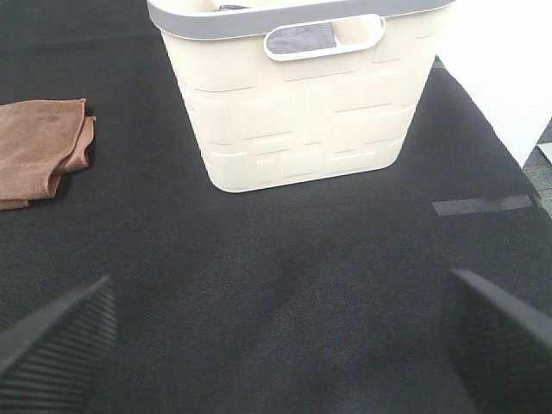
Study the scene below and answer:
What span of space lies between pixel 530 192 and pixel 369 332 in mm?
244

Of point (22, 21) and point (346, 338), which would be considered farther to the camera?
point (22, 21)

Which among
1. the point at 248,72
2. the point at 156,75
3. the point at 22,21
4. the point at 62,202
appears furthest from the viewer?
the point at 22,21

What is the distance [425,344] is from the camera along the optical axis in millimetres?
360

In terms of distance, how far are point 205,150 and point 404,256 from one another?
218 millimetres

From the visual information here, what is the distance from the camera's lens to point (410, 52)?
0.352 m

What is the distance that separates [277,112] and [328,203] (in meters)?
0.127

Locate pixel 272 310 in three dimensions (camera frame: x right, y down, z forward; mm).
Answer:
(-3, 104, 382)

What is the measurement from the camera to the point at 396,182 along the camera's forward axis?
475mm

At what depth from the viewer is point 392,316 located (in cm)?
37.7

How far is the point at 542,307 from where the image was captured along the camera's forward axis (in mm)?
379

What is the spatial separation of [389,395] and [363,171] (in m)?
0.234

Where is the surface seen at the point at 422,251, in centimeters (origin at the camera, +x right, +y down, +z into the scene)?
(14.1, 5.7, 41.8)

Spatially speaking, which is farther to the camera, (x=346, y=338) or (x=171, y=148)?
(x=171, y=148)

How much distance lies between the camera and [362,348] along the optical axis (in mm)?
359

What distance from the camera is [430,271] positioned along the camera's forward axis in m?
0.404

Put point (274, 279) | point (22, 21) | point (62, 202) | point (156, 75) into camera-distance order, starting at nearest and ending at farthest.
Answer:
point (274, 279), point (62, 202), point (156, 75), point (22, 21)

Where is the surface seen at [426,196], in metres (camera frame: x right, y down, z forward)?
(0.160, 0.004, 0.462)

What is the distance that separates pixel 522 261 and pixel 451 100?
24.0cm

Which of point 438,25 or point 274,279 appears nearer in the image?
point 438,25

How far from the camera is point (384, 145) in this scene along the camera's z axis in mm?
450

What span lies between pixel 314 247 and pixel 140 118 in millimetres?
289

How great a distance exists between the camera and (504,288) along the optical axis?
39.2cm
